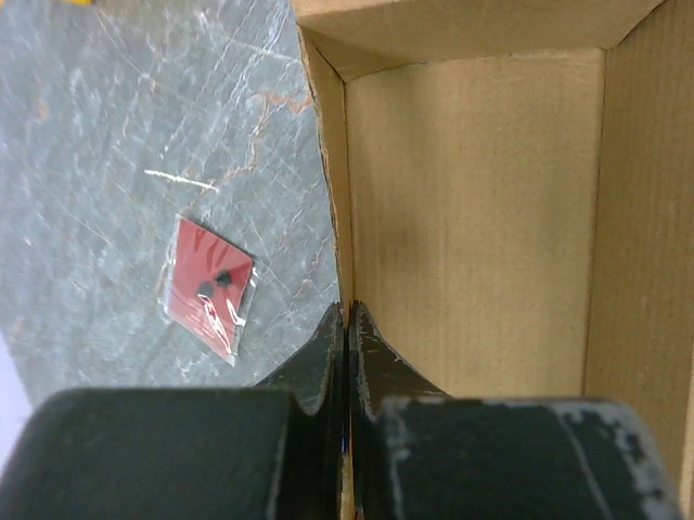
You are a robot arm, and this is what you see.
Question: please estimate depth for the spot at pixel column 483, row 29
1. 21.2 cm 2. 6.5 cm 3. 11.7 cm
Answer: 3.

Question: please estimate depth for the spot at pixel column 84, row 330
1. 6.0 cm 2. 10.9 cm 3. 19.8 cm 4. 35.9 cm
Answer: 4.

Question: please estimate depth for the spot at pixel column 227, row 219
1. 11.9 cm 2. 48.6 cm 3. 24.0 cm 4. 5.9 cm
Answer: 3.

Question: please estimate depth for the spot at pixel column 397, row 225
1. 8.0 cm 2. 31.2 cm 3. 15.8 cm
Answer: 3.

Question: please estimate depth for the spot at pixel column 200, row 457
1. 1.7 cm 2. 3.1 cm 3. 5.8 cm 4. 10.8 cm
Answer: 2.

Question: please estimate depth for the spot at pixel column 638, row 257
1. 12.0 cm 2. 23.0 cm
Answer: 1.

